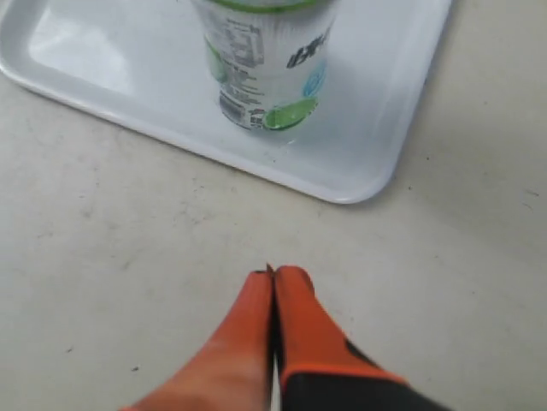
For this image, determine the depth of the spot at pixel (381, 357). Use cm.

Roughly 23.8cm from the viewpoint.

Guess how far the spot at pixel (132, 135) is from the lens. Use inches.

About 10.0in from the camera.

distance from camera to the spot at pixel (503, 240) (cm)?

It's roughly 25.0cm from the lens.

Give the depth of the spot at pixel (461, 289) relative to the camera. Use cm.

About 24.5cm from the camera.

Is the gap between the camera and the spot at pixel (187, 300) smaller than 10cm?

Nope

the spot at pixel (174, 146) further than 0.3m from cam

Nope

